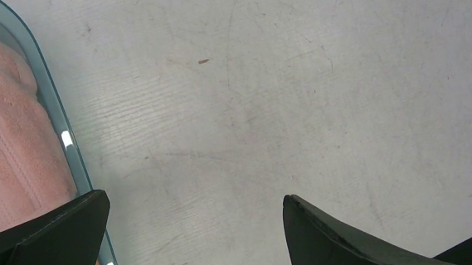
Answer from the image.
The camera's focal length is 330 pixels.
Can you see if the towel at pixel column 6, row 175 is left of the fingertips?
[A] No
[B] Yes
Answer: B
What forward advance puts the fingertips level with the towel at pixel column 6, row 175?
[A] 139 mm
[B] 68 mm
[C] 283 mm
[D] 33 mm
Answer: B
